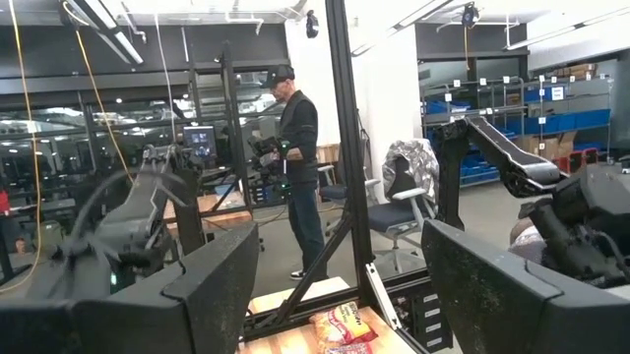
(1) Depth estimate for the person at column 301, row 167, please. In m, please. Tell me briefly.
Solution: 2.24 metres, roughly.
(2) How far apart, point to point, are the person at column 301, row 167 and the surface at column 560, row 141? In m, please. Tell me briefly.
Solution: They're about 4.74 metres apart.
(3) How far apart, point to point, are the surface at column 346, row 323 and the surface at column 288, row 164? In m, please. Tell me briefly.
Solution: Roughly 1.67 metres.
